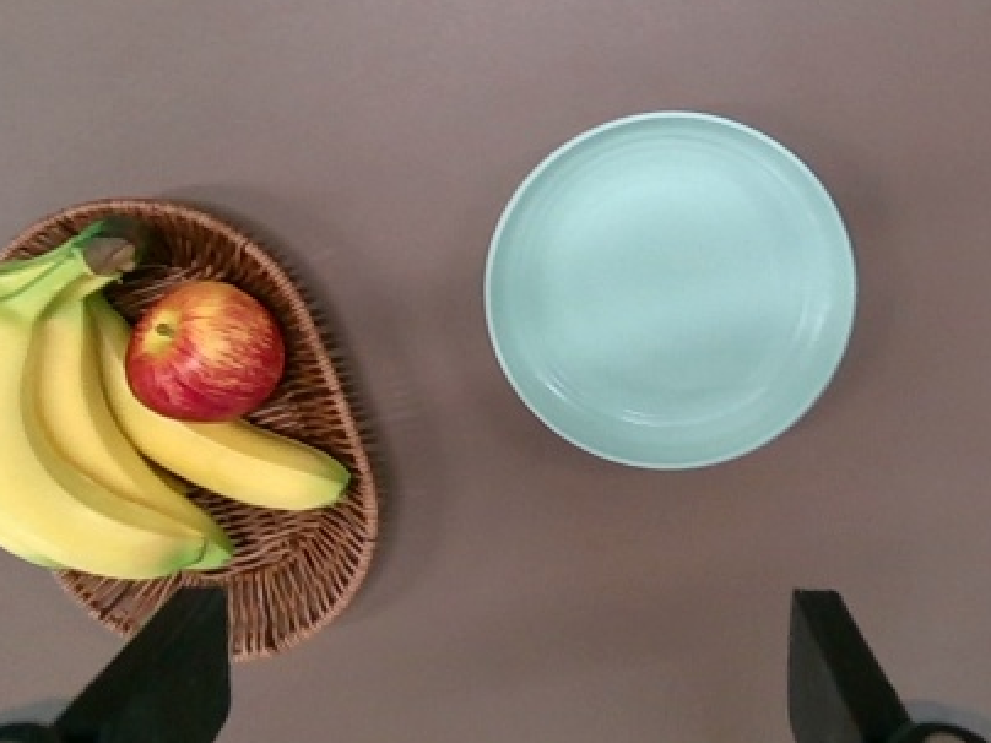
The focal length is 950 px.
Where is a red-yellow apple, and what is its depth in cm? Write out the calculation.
Location: (207, 351)
Endpoints: (128, 350), (283, 350)
Apparent size = 283 − 128 = 155 px
Physical size ≈ 7.6 cm
Distance = focal length × physical size / apparent size = 950 × 7.6 / 155 = 46.6 cm
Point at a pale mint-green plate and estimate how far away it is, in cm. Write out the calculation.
Location: (670, 288)
Endpoints: (486, 290), (854, 290)
Apparent size = 854 − 486 = 368 px
Physical size ≈ 19.7 cm
Distance = focal length × physical size / apparent size = 950 × 19.7 / 368 = 50.9 cm
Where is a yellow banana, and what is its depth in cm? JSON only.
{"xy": [234, 459], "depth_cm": 51.2}
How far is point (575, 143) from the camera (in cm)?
49.5
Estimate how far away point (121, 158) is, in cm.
53.3
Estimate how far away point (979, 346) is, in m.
0.54
